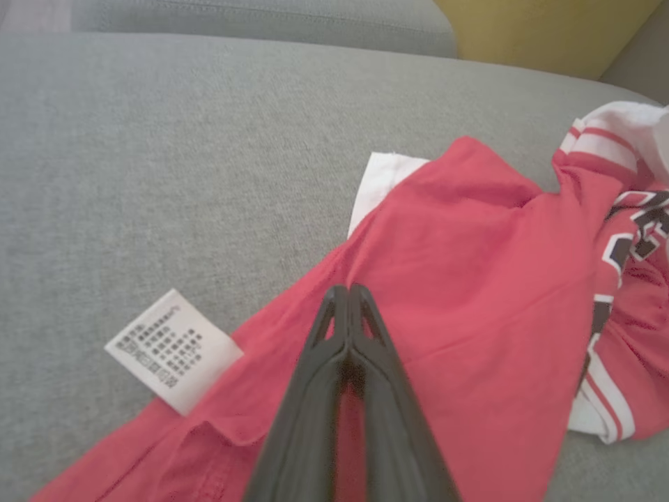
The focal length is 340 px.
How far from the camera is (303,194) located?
17.6 cm

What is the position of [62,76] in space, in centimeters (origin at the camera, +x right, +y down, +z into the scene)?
(-16.0, -10.3, 20.1)

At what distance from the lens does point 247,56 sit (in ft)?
0.876

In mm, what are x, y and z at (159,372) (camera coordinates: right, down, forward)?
(-52, 36, 101)

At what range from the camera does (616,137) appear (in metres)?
0.169

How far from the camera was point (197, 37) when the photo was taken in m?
0.275

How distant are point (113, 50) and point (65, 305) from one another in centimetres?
19.8

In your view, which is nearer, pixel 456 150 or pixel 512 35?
pixel 456 150

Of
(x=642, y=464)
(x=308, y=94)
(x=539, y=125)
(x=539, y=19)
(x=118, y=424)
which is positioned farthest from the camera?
(x=539, y=19)

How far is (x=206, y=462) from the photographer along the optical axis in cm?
9.5

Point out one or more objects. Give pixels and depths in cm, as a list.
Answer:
- label (173,349): 10.5 cm

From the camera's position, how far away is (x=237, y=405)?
0.341ft

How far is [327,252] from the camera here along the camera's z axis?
0.158 m

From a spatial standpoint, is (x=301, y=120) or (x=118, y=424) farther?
(x=301, y=120)

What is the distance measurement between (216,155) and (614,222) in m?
0.197

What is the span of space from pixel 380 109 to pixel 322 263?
152mm

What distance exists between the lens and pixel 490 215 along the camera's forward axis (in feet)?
0.543

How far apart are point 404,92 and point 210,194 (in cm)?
18.5
